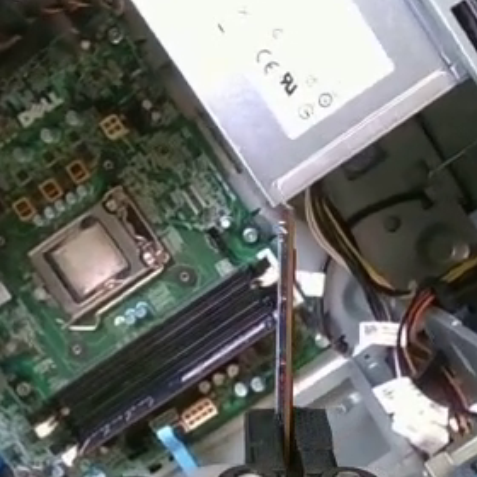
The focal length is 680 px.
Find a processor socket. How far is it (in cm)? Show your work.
Position in the image: (108, 252)
Edges: (48, 291), (148, 223)
Size in the image = sqrt((148 - 48)**2 + (291 - 223)**2) = 121 px
Physical size ~ 6.8 cm
Distance = focal length * physical size / size in the image = 680 * 6.8 / 121 = 38.2 cm
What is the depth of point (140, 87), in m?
0.371
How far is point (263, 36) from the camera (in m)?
0.228
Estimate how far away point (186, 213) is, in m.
0.377
